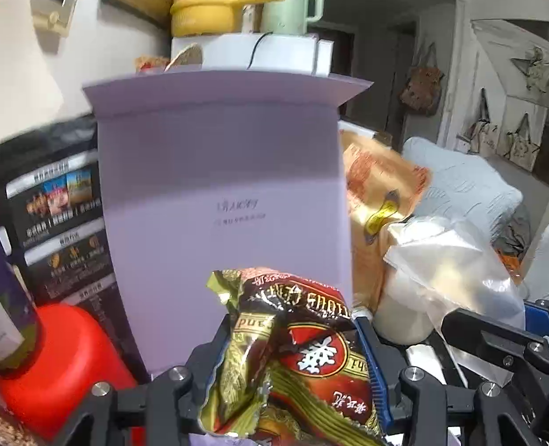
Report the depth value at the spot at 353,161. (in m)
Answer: The camera is 0.301 m from the spot at 353,161.
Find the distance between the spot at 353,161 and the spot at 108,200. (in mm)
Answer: I get 255 mm.
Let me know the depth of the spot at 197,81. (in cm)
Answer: About 17.2 cm.
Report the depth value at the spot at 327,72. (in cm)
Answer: 77.8 cm, roughly.
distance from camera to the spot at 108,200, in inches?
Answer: Estimated at 7.2 in.
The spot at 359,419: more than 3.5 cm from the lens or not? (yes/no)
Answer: Yes
